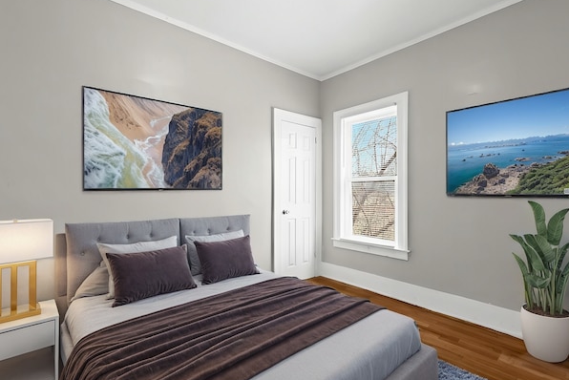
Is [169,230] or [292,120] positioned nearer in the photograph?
[169,230]

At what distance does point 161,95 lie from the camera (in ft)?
9.48

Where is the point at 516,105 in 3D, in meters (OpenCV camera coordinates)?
(1.99, -0.73, 2.55)

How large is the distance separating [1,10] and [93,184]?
1322 millimetres

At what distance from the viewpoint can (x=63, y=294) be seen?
2.35 m

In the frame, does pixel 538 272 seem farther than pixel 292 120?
No

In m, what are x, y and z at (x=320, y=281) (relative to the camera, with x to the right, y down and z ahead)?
(0.49, 1.25, 4.13)

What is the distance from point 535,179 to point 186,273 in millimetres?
2920

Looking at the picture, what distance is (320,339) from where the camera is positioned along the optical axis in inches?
61.8

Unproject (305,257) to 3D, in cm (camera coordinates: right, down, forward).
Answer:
(30, 94, 418)

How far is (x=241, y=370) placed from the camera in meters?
1.29

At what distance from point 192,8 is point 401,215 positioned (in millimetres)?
2971

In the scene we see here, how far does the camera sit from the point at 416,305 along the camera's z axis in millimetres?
3240

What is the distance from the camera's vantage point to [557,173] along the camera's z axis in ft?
7.65

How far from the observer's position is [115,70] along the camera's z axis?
2615 mm

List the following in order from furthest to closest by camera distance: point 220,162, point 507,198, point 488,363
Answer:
point 220,162 > point 507,198 > point 488,363

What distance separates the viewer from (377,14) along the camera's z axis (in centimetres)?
279

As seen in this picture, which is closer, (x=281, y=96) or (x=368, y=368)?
(x=368, y=368)

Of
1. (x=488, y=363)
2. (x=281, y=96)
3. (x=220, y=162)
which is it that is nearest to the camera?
(x=488, y=363)

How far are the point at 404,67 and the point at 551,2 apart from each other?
1270 millimetres

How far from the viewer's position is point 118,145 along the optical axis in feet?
8.62

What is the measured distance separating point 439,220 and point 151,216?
285cm

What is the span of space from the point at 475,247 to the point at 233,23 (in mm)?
3191
